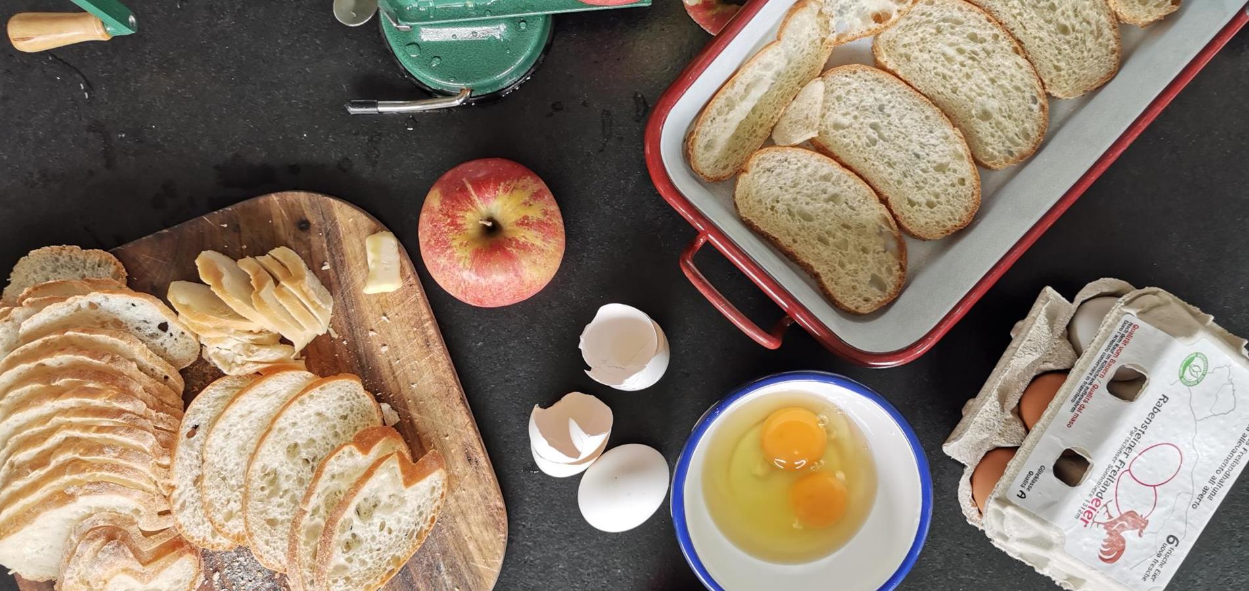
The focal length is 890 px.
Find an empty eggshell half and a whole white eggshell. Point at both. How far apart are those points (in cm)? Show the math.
Empty eggshell half: pixel (624, 348), depth ≈ 48.6 cm
Whole white eggshell: pixel (624, 488), depth ≈ 47.4 cm
Difference across the image ≈ 7.4 cm
Depth difference = 48.6 - 47.4 = 1.2 cm
Distance = √(difference across the image² + depth difference²) = √(7.4² + 1.2²) = 7.5 cm
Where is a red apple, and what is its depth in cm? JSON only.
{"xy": [491, 232], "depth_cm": 47.7}
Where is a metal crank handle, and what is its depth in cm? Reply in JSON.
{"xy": [407, 105], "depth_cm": 48.6}
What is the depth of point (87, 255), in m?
0.498
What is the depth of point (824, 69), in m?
0.484
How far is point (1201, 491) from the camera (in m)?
0.417
